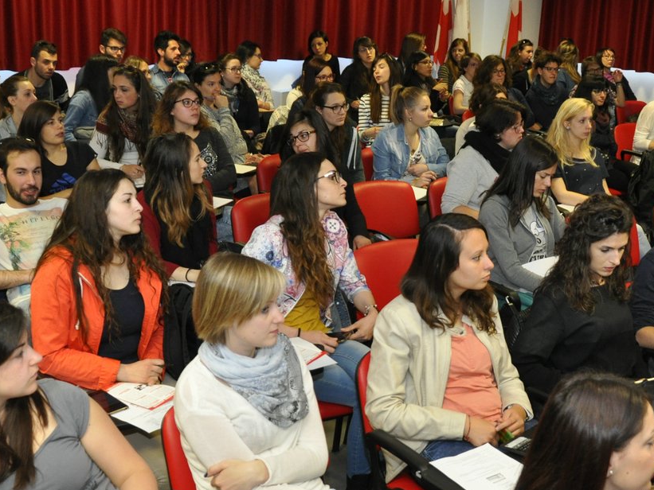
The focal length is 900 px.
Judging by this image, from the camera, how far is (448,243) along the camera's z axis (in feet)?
9.79

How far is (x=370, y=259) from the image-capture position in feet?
13.6

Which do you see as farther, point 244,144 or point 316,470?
point 244,144

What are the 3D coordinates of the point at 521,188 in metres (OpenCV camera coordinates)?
(0.94, -0.27, 4.37)

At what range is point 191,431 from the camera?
7.95 ft

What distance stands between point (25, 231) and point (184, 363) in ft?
3.33

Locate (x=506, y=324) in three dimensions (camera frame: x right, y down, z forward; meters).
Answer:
(0.81, 0.36, 4.05)

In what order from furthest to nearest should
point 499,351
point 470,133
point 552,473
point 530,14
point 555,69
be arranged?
point 530,14 → point 555,69 → point 470,133 → point 499,351 → point 552,473

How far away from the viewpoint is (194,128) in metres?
5.73

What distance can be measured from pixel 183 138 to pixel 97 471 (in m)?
2.34

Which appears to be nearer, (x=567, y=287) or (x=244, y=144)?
(x=567, y=287)

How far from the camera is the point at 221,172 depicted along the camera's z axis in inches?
227

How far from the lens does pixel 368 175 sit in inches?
269

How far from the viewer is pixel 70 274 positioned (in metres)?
3.24

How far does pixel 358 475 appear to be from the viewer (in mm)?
3389

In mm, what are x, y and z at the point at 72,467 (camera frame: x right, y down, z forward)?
(-637, 561, 2279)

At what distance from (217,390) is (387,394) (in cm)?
64

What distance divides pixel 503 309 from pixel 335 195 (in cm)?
95

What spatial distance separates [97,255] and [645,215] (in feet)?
15.0

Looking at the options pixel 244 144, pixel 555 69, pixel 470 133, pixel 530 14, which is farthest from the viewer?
pixel 530 14

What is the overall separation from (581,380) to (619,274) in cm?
157

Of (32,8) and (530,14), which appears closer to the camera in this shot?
(32,8)

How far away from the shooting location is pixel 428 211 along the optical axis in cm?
572
